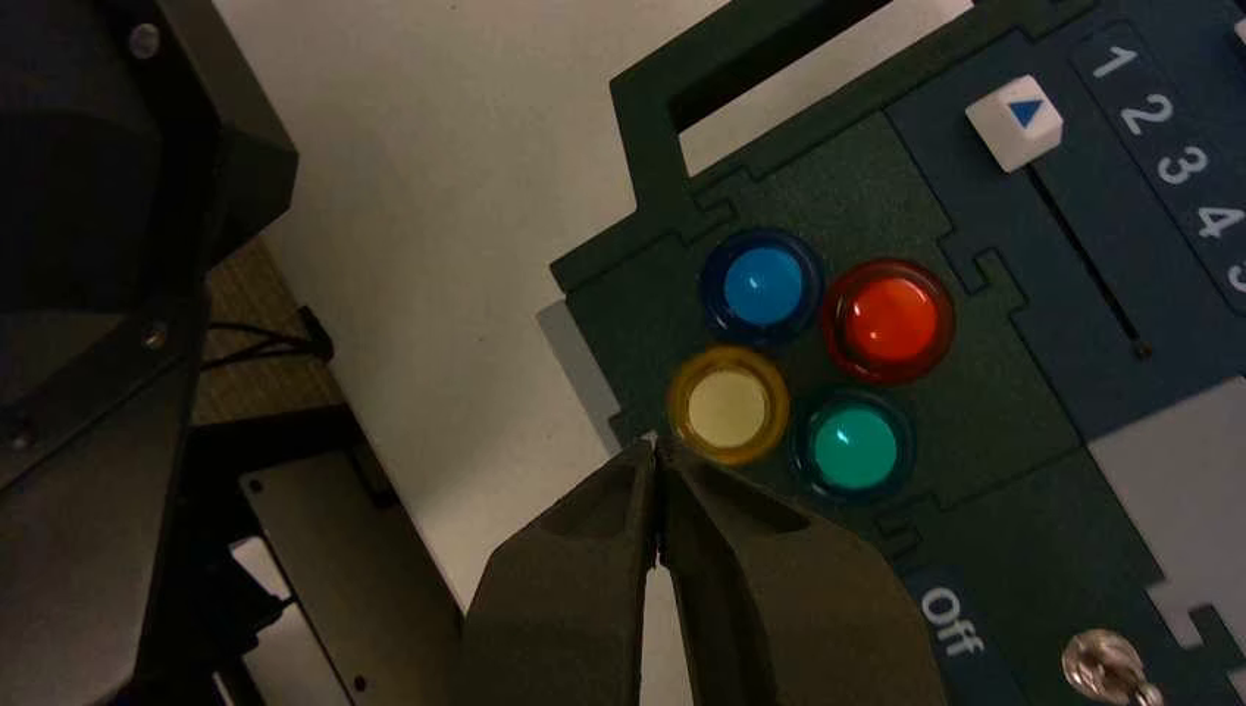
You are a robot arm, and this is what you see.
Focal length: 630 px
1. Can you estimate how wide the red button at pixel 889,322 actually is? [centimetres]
A grasp on the red button at pixel 889,322 requires a jaw opening of about 3.1 centimetres.
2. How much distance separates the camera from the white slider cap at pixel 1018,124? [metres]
Looking through the camera, the white slider cap at pixel 1018,124 is about 0.143 metres away.
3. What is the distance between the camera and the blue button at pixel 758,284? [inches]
The blue button at pixel 758,284 has a depth from the camera of 6.3 inches.
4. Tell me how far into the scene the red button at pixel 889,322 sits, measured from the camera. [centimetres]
The camera is separated from the red button at pixel 889,322 by 15.5 centimetres.
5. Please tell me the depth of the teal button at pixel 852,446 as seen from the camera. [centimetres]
The teal button at pixel 852,446 appears at a camera distance of 15.7 centimetres.
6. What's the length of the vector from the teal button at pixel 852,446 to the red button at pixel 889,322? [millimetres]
The estimated distance from the red button at pixel 889,322 to the teal button at pixel 852,446 is 32 millimetres.
